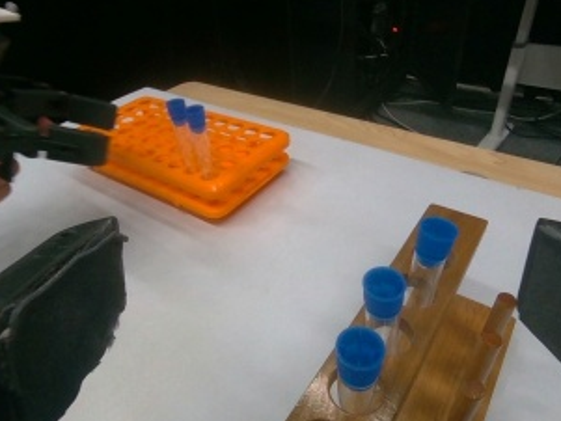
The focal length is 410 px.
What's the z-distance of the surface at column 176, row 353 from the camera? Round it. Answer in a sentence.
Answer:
The surface at column 176, row 353 has a depth from the camera of 0.3 meters.
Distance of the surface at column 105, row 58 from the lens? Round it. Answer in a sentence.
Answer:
In camera coordinates, the surface at column 105, row 58 has a depth of 1.3 meters.
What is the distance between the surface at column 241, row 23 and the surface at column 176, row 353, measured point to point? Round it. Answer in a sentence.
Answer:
Measured point to point, the surface at column 241, row 23 and the surface at column 176, row 353 are 1.7 meters apart.
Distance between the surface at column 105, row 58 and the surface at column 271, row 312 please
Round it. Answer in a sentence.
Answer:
Between the surface at column 105, row 58 and the surface at column 271, row 312, the distance is 1.3 meters.
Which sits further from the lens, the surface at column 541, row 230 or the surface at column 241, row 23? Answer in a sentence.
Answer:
Of the surface at column 241, row 23 and the surface at column 541, row 230, the one sitting further away is the surface at column 241, row 23.
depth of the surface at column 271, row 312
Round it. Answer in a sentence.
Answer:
In camera coordinates, the surface at column 271, row 312 has a depth of 0.3 meters.
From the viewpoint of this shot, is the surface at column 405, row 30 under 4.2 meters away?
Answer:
yes
